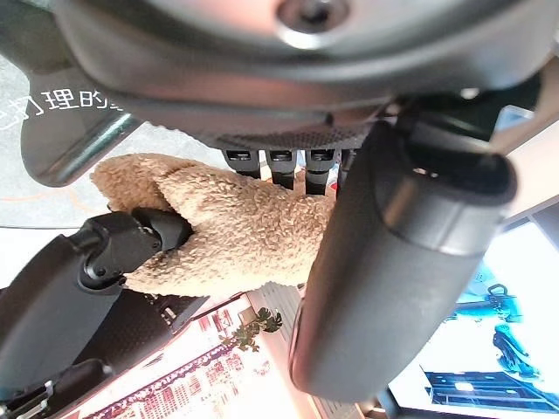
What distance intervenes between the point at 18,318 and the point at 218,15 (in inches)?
6.01

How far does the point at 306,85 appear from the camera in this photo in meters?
0.052

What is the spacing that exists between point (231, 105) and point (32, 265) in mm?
132

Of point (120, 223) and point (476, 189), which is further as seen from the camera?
point (120, 223)

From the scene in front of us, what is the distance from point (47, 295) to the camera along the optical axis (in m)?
0.117

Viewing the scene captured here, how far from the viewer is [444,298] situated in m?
0.060

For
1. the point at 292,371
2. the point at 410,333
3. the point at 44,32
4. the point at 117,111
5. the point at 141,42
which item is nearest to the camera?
the point at 141,42

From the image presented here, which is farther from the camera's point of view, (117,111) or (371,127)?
(117,111)

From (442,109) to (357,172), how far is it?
0.020m

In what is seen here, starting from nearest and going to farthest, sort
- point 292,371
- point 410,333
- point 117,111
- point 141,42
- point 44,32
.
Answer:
1. point 141,42
2. point 410,333
3. point 292,371
4. point 44,32
5. point 117,111

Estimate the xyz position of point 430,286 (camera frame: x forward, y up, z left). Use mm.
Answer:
(58, -15, -30)

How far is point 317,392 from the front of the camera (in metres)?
0.091

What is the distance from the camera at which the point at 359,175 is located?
61mm

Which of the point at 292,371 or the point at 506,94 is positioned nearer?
the point at 506,94

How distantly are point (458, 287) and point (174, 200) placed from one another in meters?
0.111

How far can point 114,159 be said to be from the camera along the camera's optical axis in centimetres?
13.1

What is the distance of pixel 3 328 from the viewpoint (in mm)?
115

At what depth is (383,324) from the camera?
0.217 ft

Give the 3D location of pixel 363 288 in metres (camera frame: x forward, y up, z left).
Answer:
(0.063, -0.016, -0.017)

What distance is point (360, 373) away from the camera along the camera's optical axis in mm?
78

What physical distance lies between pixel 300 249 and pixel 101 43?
0.099m

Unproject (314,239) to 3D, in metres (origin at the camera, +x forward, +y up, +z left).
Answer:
(0.128, -0.009, -0.011)

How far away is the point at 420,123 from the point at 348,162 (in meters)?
0.071
